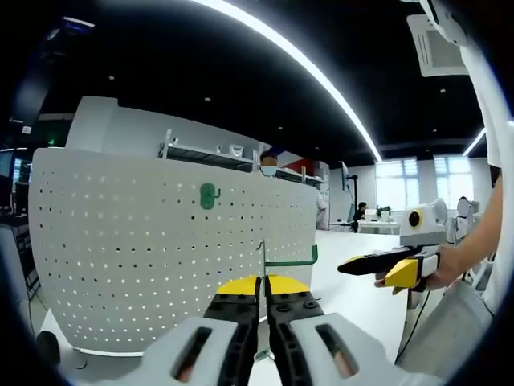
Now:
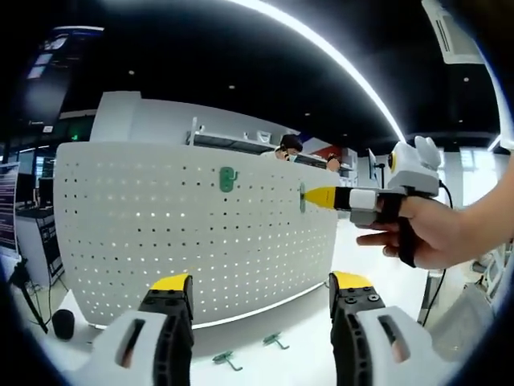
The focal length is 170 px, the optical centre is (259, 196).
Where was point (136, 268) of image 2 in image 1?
[116, 291]
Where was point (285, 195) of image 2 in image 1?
[265, 213]
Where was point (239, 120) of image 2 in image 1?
[213, 133]
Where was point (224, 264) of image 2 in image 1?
[206, 284]
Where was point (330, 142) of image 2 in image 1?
[301, 155]
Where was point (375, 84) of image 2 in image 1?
[350, 98]
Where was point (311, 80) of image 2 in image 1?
[286, 94]
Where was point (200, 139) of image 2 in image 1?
[173, 152]
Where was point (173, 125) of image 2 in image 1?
[147, 135]
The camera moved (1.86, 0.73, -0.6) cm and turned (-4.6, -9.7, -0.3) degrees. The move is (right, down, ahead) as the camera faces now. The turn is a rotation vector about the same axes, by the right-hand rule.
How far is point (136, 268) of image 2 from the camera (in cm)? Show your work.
Match in image 1: (116, 291)
Lens distortion: too large to triangulate
Estimated depth ≈ 21.4 cm
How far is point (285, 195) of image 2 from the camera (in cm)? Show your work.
Match in image 1: (265, 213)
Lens distortion: small
Corrected for the turn = (265, 213) rotated by (4.6, 9.7, 0.3) degrees = (294, 200)
Disparity in x = 294 − 285 = 9 px, too small to triangulate
Estimated depth ≈ 37.5 cm
